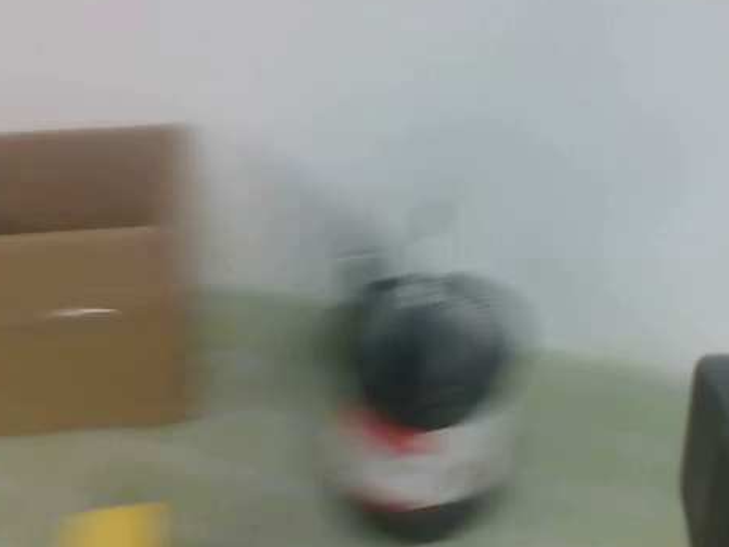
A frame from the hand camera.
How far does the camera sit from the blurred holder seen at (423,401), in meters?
0.475m

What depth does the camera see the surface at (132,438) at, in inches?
23.3in

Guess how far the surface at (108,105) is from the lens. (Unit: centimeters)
65.1cm

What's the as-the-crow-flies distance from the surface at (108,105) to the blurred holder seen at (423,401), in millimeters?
322mm

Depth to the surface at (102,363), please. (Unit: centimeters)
57.8cm

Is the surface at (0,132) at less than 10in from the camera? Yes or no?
No

